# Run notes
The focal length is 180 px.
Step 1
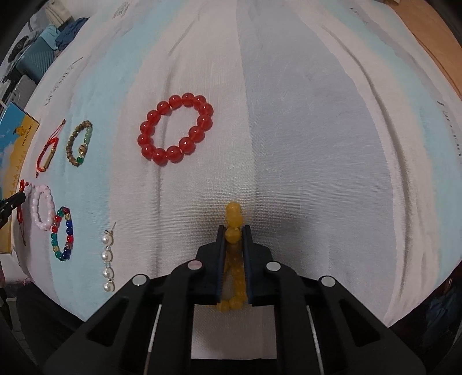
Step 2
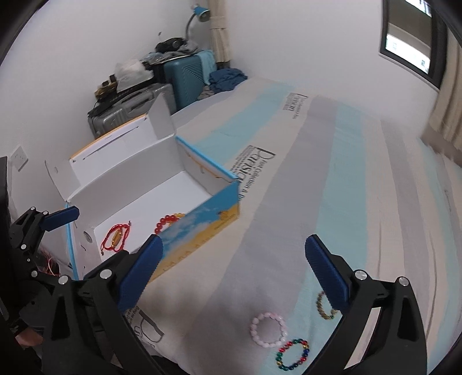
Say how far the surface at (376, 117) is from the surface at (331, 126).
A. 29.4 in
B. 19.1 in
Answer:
B
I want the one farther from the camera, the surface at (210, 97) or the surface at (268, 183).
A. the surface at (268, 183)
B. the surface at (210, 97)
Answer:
B
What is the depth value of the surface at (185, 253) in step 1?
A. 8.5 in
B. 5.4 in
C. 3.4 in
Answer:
B
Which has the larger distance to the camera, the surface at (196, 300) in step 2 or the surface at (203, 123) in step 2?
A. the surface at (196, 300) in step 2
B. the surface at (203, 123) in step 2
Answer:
B
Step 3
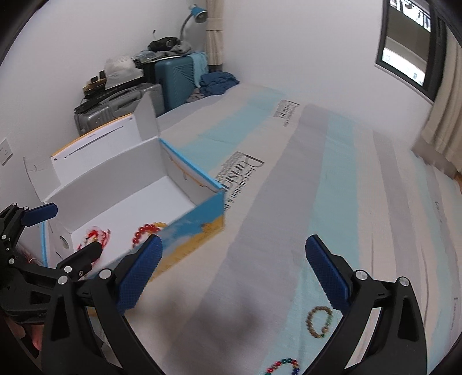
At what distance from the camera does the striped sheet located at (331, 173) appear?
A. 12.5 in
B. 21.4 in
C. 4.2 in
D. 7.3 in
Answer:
B
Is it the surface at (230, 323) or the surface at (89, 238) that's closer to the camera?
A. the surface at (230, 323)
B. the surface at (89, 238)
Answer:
A
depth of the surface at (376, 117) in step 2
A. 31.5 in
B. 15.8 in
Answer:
A
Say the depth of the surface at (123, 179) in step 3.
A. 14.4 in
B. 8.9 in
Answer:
A
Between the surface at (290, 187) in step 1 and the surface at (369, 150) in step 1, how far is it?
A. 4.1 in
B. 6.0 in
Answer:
A
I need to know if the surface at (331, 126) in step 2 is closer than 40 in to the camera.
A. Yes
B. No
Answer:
A
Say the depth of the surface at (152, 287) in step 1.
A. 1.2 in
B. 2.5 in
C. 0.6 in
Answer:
B
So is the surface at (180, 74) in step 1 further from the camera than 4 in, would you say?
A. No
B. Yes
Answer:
B
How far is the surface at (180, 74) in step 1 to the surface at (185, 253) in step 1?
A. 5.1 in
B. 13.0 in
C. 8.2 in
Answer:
C
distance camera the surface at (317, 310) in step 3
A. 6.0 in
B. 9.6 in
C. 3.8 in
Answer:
B
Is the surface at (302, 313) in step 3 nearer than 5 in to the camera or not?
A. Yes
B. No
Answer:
B
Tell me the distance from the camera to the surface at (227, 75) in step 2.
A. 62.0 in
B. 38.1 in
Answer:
B
